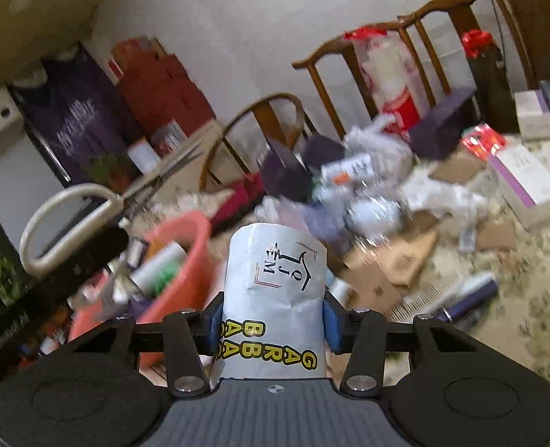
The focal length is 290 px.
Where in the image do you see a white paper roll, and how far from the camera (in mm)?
(277, 287), 114 mm

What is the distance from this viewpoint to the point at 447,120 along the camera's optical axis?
38.6cm

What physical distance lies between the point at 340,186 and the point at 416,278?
0.184 meters

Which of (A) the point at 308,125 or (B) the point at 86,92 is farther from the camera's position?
(B) the point at 86,92

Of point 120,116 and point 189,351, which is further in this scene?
point 120,116

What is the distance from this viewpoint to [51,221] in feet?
4.751

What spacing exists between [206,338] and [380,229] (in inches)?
11.61

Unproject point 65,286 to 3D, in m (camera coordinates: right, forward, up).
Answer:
(-0.109, 0.123, -0.032)

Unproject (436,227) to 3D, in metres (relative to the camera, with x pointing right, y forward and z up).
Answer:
(0.193, 0.315, -0.005)

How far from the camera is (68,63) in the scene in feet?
4.626

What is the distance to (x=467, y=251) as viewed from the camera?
26.4 cm

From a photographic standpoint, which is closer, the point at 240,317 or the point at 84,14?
the point at 240,317

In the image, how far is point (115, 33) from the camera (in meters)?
1.495

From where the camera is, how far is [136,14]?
1367 millimetres

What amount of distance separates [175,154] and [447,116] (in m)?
1.312

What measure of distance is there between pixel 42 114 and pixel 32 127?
0.131 m

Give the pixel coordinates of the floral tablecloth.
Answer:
(535, 299)

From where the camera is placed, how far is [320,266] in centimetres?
12.7

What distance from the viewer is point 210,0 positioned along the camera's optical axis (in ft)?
3.968
